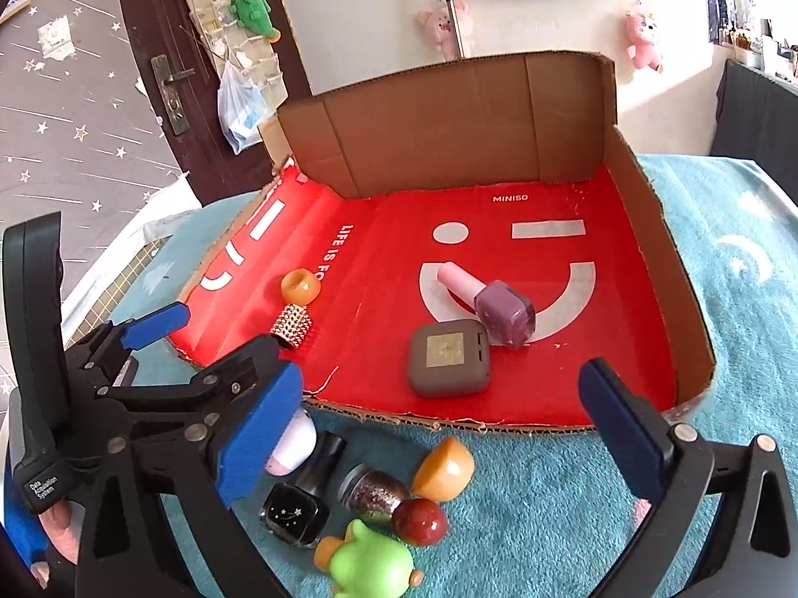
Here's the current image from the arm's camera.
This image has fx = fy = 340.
Say which is more distant from the camera: the teal cloth @ (543, 519) or the taupe square compact. That's the taupe square compact.
Width of the taupe square compact please. I'd estimate 4.7 cm.
I'm trying to tell which is farther from the camera, the purple nail polish bottle or the orange ball @ (302, 286). The orange ball, by depth.
